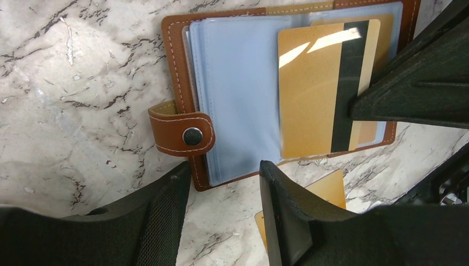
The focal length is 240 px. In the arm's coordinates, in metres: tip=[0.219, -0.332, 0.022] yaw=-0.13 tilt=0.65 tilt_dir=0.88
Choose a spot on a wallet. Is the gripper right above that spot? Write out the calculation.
Wallet: pixel (225, 123)
Going straight down, the gripper lands at: (225, 165)
Error right in the image ≈ -0.001 m
Error up in the image ≈ 0.027 m
Image right, in the arm's axes = (cos(yaw), sin(yaw)) = (cos(-0.13), sin(-0.13)) = (0.992, -0.130)
Image up, in the arm's axes = (-sin(yaw), cos(yaw)) = (0.130, 0.992)
Move = error right * image right + error up * image up = -0.001 * (0.992, -0.130) + 0.027 * (0.130, 0.992) = (0.003, 0.027) m
Target = tip + move = (0.219, -0.332) + (0.003, 0.027) = (0.222, -0.305) m
Length of the move = sqrt(0.003^2 + 0.027^2) = 0.027 m
Lined up (within 0.02 m)? 0.027 >= 0.02, so no
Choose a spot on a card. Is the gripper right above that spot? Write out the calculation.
Card: pixel (326, 52)
Going straight down, the gripper lands at: (225, 165)
Error right in the image ≈ 0.058 m
Error up in the image ≈ 0.066 m
Image right, in the arm's axes = (cos(yaw), sin(yaw)) = (cos(-0.13), sin(-0.13)) = (0.992, -0.130)
Image up, in the arm's axes = (-sin(yaw), cos(yaw)) = (0.130, 0.992)
Move = error right * image right + error up * image up = 0.058 * (0.992, -0.130) + 0.066 * (0.130, 0.992) = (0.066, 0.058) m
Target = tip + move = (0.219, -0.332) + (0.066, 0.058) = (0.285, -0.274) m
Length of the move = sqrt(0.066^2 + 0.058^2) = 0.088 m
Lined up (within 0.02 m)? 0.088 >= 0.02, so no
